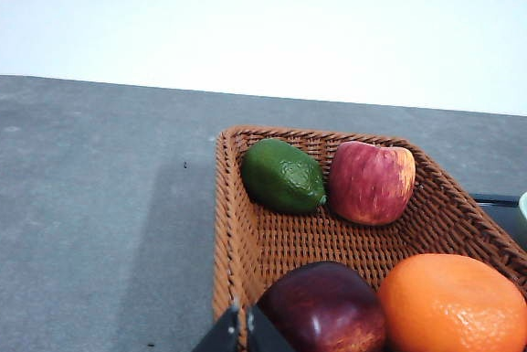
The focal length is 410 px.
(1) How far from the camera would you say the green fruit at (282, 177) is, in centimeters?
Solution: 34.9 centimeters
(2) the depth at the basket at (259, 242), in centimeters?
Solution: 33.5 centimeters
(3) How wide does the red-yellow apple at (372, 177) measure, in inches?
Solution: 2.7 inches
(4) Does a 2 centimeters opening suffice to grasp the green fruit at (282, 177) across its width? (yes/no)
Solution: No
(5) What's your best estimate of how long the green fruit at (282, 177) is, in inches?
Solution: 3.2 inches
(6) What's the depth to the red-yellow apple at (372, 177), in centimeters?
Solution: 33.2 centimeters
